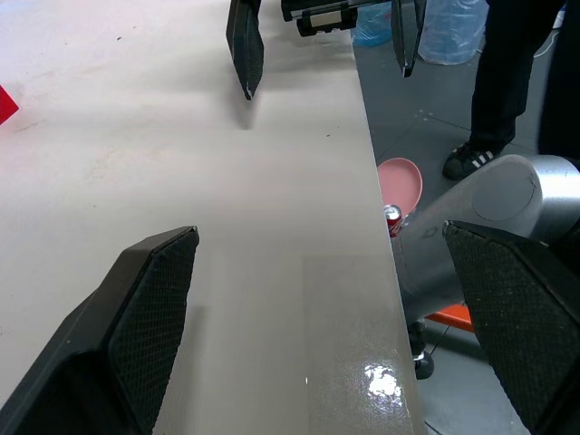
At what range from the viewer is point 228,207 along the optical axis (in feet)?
0.51

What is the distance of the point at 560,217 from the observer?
26.6 cm

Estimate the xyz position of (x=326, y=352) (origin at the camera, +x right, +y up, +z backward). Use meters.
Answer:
(0.011, -0.042, -0.111)

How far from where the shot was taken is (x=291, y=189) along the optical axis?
0.517ft

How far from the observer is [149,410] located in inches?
2.69

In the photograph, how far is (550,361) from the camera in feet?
0.20

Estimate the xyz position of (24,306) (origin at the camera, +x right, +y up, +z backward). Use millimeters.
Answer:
(-101, -34, -134)

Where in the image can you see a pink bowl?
(400, 181)

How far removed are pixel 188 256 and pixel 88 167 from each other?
0.13 m

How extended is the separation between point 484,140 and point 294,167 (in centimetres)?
98.8

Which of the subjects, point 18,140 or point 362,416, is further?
point 18,140

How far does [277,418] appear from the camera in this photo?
100mm

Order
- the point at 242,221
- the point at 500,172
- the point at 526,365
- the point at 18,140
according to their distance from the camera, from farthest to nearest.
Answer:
the point at 500,172 > the point at 18,140 > the point at 242,221 > the point at 526,365

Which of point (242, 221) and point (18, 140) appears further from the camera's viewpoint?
point (18, 140)

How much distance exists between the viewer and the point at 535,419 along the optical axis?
64mm

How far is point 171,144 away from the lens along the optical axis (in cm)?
18.9

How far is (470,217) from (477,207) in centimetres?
1.0

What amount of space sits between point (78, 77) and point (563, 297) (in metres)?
0.29
